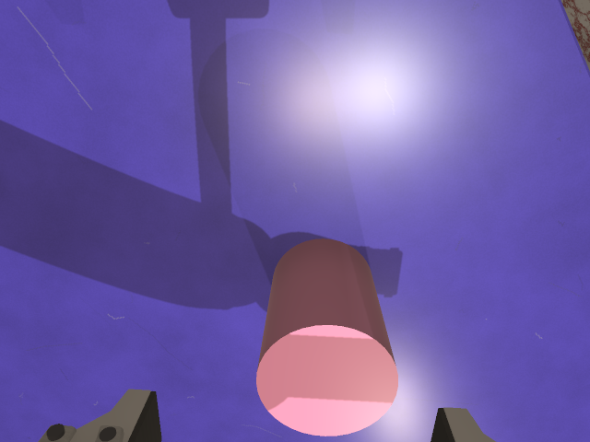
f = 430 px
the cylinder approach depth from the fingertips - 1.0 inches
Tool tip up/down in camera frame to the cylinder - Up
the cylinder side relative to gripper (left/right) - Right
